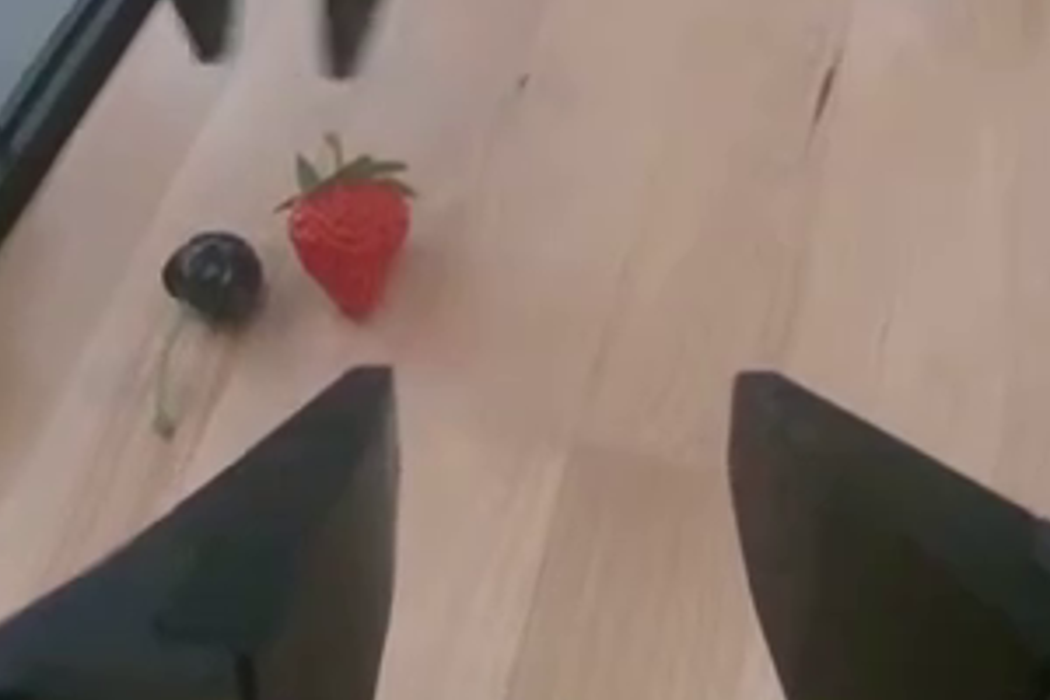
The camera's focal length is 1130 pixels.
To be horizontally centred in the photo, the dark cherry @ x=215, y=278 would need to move right.
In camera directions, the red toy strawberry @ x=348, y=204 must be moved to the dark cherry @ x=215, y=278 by 3.6 cm left, 1.9 cm down and 0.8 cm forward.
